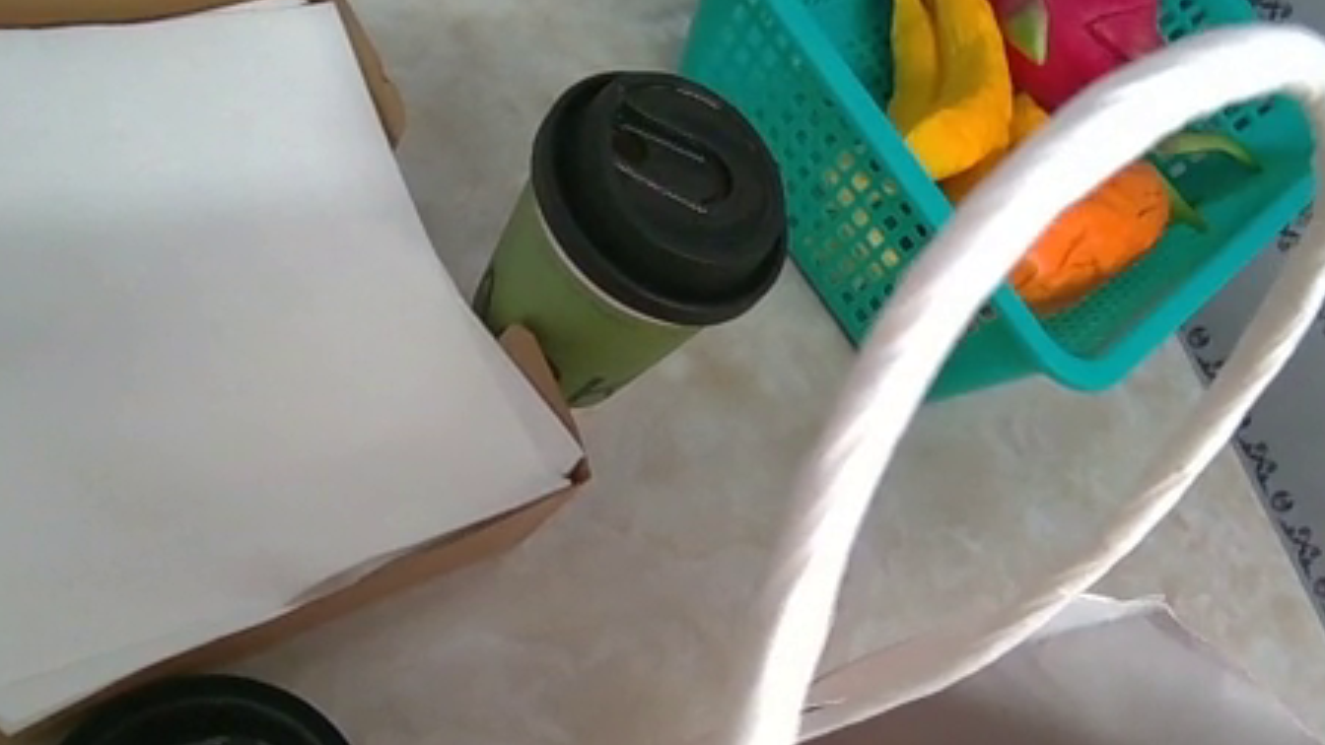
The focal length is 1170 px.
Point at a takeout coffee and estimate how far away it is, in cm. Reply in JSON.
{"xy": [625, 214], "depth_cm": 34.3}
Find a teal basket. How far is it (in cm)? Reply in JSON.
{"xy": [802, 125], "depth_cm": 48.3}
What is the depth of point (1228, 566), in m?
0.626
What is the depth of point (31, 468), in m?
0.310
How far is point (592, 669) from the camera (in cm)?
42.0
